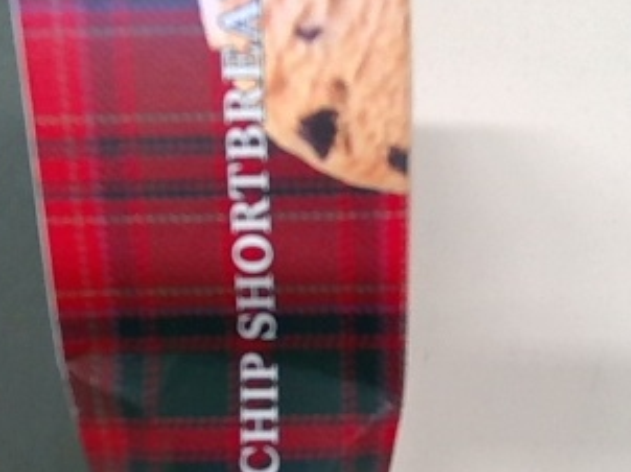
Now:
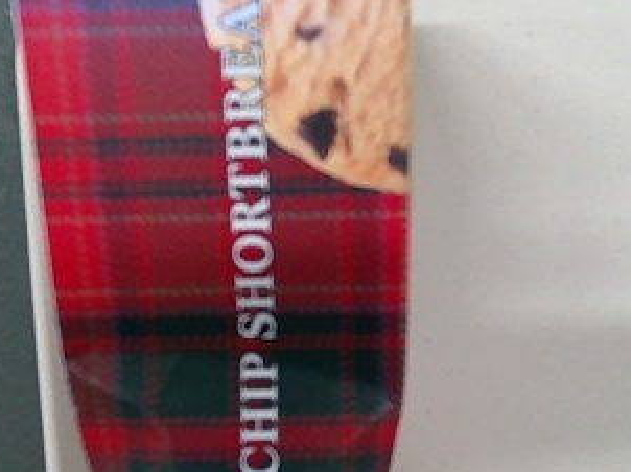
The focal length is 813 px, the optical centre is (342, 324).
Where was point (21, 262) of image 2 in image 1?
hidden
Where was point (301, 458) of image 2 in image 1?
moved
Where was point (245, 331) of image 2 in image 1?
moved
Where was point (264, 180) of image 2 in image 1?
moved
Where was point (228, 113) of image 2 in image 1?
moved
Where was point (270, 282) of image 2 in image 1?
moved
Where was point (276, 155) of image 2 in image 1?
moved
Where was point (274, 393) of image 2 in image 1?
moved
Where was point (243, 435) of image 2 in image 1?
moved
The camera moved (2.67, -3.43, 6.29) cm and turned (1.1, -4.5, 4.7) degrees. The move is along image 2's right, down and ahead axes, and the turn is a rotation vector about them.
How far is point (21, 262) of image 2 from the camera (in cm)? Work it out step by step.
Same point in image 1: hidden, so can't triangulate
Depth by eye ≈ 19.3 cm
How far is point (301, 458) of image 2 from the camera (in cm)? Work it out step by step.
Same point in image 1: it moved, so can't triangulate
Depth by eye ≈ 9.4 cm
